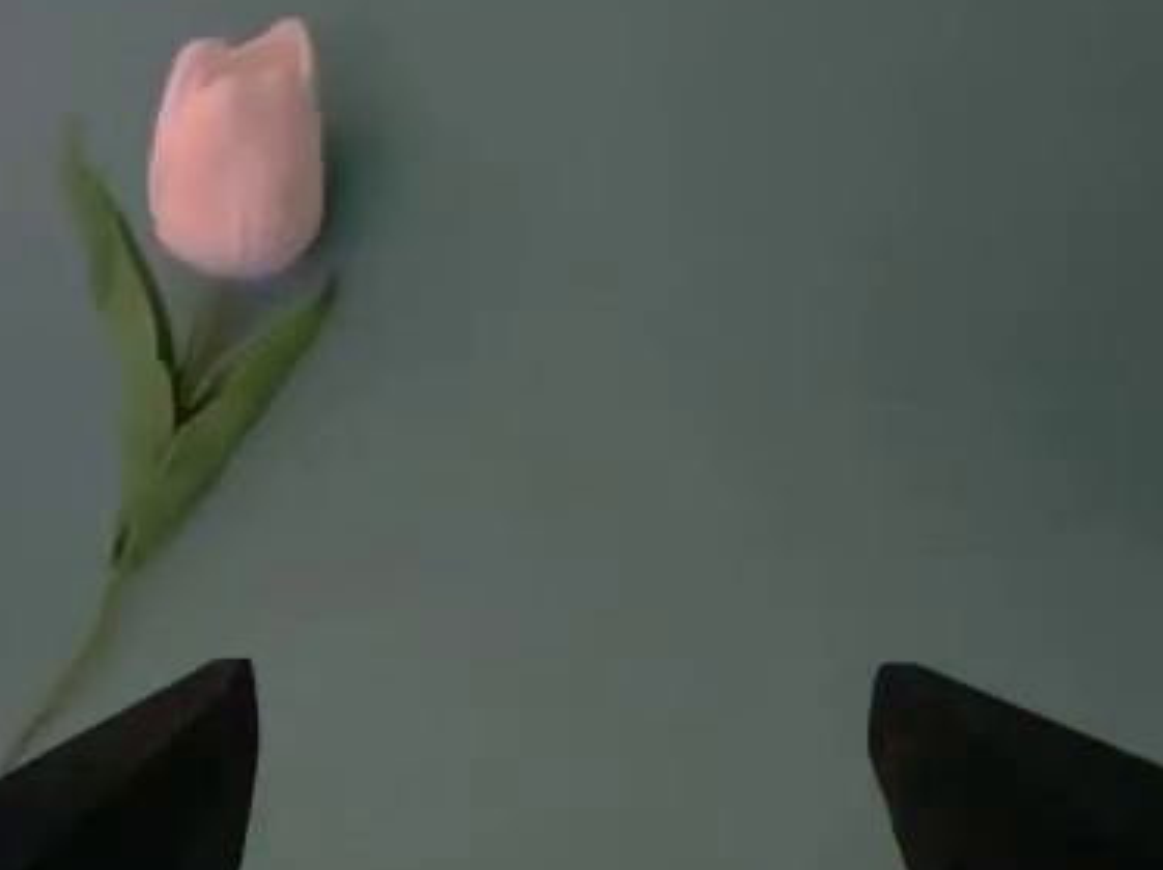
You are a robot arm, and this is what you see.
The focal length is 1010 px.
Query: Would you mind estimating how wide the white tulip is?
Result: About 32 millimeters.
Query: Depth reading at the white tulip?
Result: About 180 millimeters.
